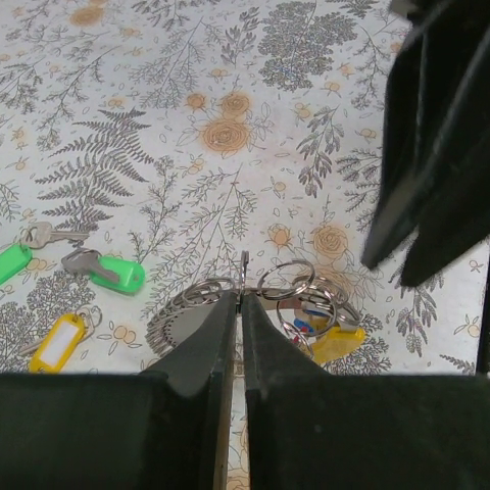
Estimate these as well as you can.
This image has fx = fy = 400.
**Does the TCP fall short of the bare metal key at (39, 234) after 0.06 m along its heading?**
yep

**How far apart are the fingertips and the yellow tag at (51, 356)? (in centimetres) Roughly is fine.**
18 cm

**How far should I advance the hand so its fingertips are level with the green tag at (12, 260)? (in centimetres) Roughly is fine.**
11 cm

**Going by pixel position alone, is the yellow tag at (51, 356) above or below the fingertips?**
below

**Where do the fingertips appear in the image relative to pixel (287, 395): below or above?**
above

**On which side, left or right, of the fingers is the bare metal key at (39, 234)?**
left

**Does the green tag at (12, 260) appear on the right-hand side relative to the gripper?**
nope

